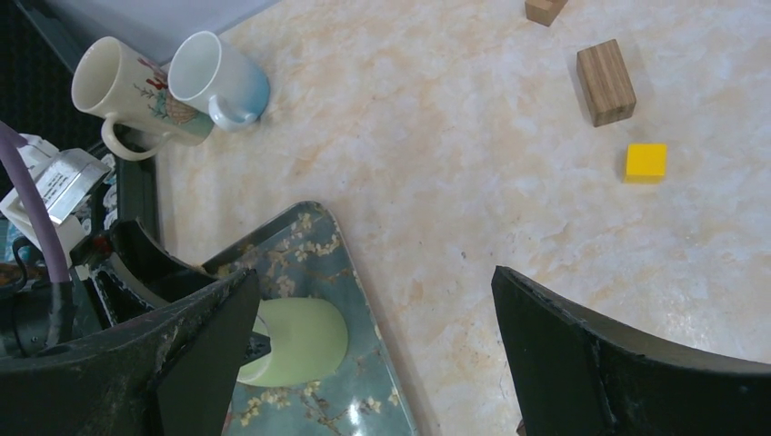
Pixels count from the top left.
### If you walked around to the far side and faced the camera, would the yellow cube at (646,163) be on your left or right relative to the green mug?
Left.

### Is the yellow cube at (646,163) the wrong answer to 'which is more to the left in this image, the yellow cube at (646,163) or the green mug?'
Yes.

